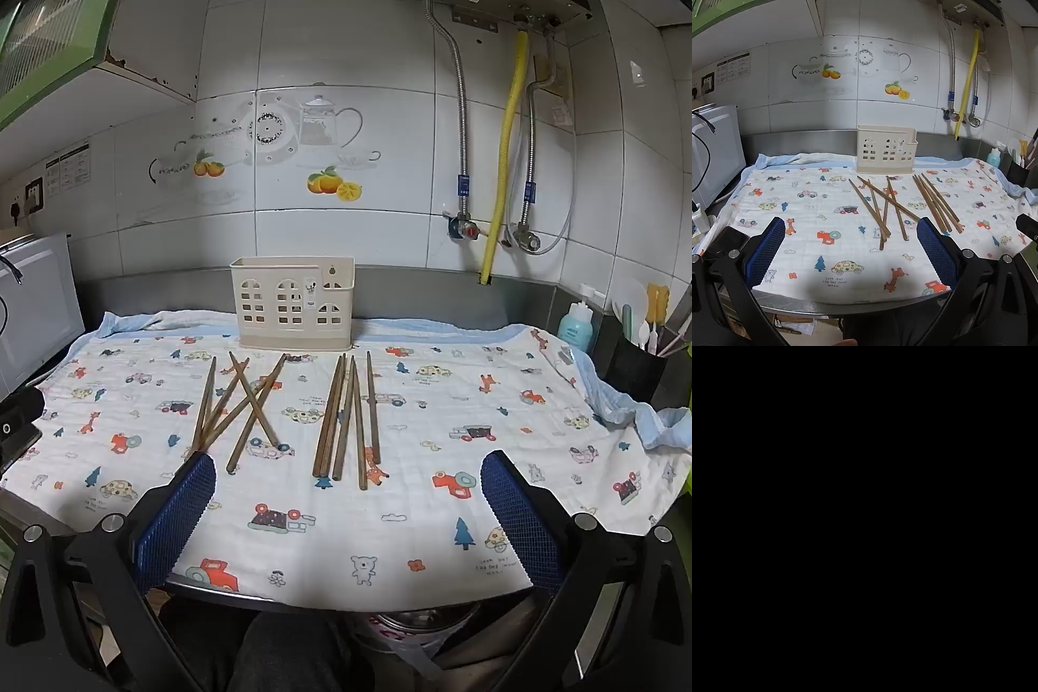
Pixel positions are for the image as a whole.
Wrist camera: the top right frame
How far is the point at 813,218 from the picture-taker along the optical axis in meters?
0.332

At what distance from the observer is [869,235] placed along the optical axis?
0.304 meters

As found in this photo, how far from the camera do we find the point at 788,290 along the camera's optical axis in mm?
179

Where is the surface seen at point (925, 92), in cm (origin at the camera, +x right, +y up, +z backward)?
(24.8, 31.5, -56.5)

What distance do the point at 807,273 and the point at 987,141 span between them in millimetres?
908

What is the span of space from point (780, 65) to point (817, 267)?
24.23 inches

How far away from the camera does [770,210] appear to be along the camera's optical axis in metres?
0.333

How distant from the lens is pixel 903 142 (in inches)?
19.26

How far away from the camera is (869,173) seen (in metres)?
0.526

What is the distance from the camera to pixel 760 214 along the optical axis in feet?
1.038

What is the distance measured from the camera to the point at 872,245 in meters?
0.283

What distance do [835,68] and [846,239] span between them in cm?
52.6

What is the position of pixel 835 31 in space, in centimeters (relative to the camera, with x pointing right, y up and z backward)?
(-9.0, 49.5, -40.9)

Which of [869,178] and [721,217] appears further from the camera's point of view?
[869,178]

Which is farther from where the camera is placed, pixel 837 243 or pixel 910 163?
pixel 910 163

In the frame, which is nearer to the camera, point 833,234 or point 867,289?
point 867,289

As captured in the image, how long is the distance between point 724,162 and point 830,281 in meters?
0.457
